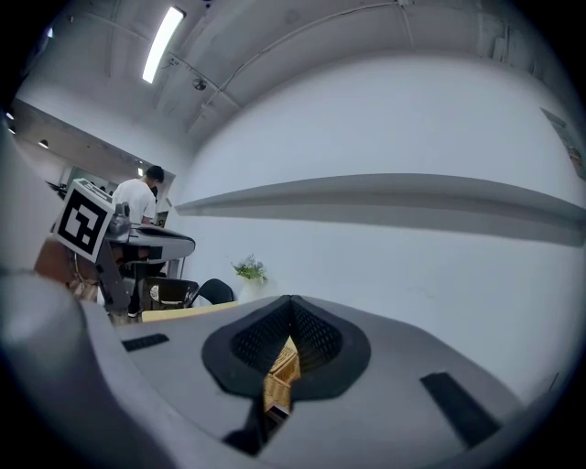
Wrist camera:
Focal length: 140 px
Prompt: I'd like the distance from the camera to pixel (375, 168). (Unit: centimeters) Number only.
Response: 46.4

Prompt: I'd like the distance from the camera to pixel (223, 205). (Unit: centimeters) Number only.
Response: 132.1

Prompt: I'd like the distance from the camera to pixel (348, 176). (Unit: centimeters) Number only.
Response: 52.6

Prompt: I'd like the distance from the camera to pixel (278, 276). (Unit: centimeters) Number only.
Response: 77.1

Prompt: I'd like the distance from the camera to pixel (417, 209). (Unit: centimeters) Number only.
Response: 47.9

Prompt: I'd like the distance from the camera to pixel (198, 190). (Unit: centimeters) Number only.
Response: 152.0

